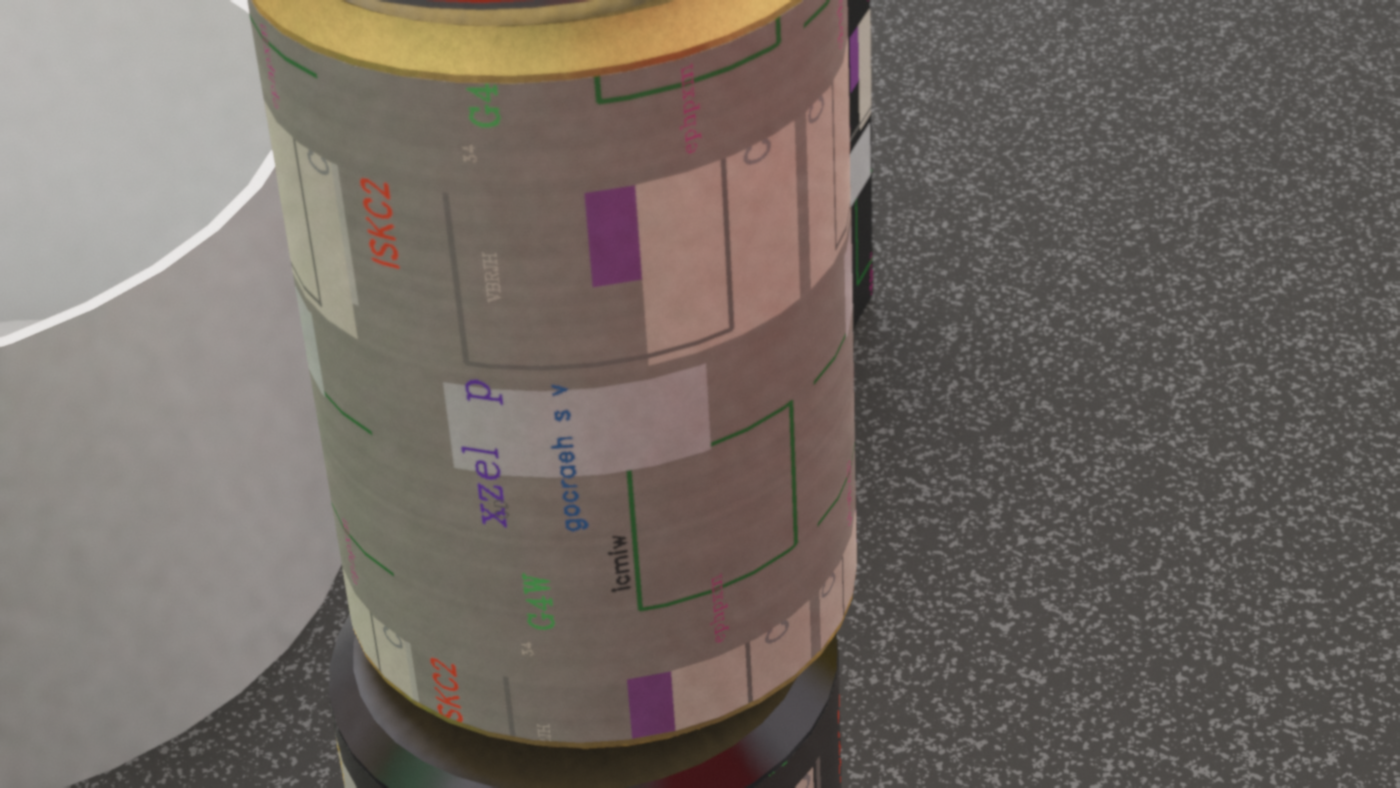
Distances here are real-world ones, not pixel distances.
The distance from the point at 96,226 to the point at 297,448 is one hundred forty millimetres.
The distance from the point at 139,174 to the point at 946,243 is two hundred twenty-three millimetres.
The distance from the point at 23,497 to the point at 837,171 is two hundred fifty millimetres.
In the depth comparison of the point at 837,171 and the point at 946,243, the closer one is the point at 837,171.
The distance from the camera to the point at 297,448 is five hundred seventy-four millimetres.
